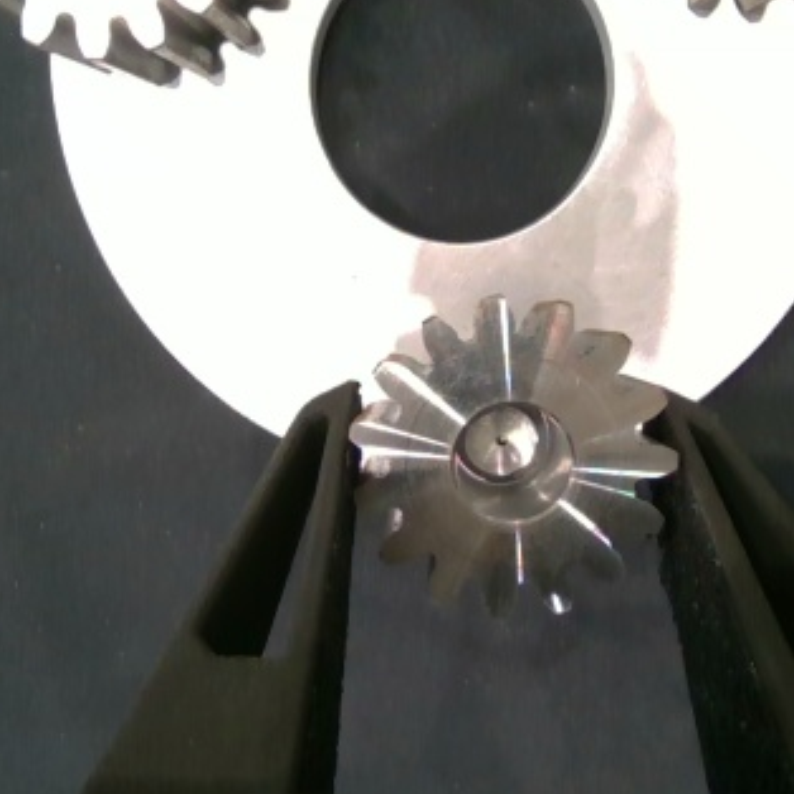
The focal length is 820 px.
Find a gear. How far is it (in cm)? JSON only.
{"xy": [509, 453], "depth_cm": 10.8}
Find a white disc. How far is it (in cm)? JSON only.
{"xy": [276, 284], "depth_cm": 14.5}
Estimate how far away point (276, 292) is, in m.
0.146
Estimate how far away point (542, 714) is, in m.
0.177
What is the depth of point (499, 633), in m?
0.172
